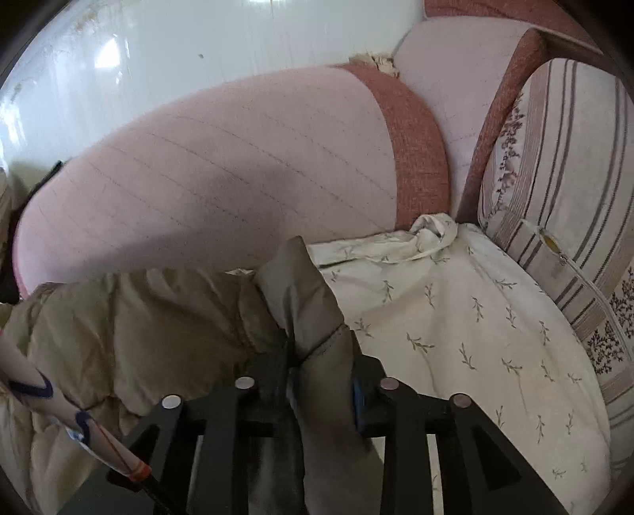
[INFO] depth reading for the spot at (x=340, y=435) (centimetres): 7.9
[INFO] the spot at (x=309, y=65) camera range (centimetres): 35.9
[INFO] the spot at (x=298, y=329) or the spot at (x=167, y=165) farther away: spot at (x=167, y=165)
